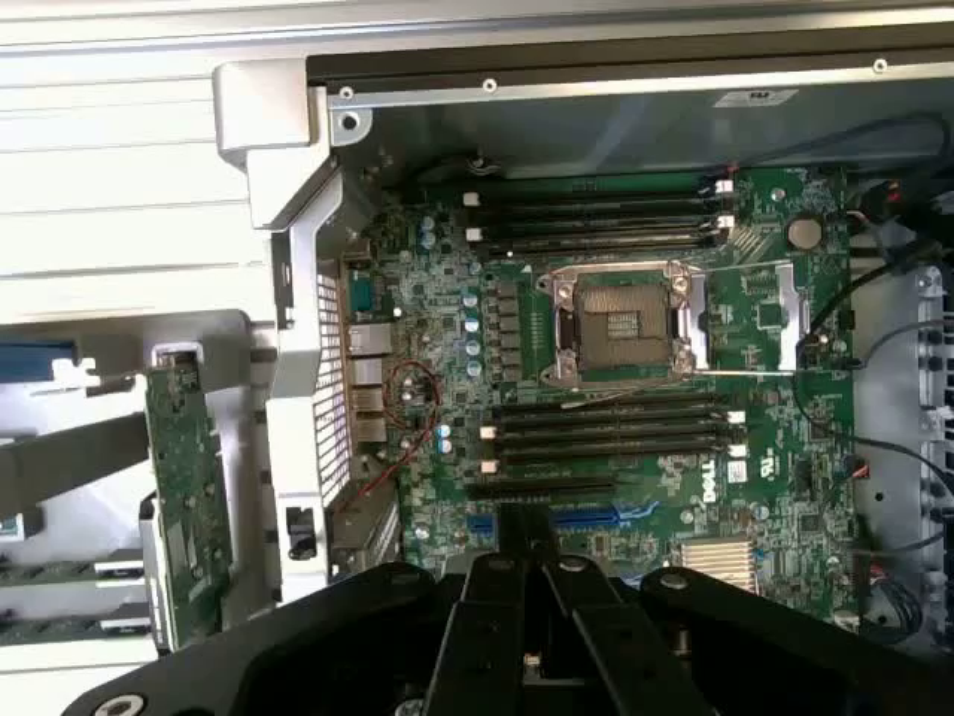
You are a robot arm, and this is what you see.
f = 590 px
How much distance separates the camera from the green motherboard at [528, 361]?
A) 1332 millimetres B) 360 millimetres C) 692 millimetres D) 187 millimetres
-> B
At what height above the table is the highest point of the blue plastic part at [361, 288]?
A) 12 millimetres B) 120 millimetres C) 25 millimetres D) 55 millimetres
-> C
